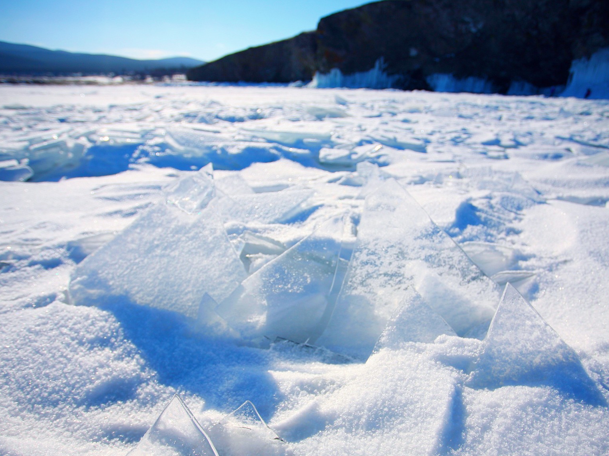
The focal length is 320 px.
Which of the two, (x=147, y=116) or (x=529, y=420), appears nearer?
(x=529, y=420)

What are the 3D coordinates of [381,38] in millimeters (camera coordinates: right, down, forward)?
(3877, -9393, 15373)

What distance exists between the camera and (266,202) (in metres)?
1.35

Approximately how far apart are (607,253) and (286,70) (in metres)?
25.9

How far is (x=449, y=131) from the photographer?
129 inches

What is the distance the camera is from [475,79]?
1311 cm

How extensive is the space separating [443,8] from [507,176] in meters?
16.0

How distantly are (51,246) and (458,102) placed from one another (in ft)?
23.4

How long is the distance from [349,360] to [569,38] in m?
15.7

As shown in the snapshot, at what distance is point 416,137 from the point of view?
290cm

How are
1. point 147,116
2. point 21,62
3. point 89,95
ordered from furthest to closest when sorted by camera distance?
point 21,62, point 89,95, point 147,116

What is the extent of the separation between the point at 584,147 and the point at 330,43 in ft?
54.0

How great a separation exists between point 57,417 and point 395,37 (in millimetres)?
18055

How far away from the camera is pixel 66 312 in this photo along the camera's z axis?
802 millimetres

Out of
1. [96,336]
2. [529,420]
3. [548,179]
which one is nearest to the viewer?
[529,420]

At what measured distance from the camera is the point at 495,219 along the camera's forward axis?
1.27m

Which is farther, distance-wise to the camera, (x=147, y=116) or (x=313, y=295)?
(x=147, y=116)

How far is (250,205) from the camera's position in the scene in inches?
52.2

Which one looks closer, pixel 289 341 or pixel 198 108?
pixel 289 341

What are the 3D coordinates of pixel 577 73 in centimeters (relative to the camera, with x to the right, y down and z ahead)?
(927, -525, 993)

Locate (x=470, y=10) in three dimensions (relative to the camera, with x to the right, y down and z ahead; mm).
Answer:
(7159, -9326, 12961)

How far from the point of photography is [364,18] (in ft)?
50.7

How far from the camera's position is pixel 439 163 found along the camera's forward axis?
208 cm
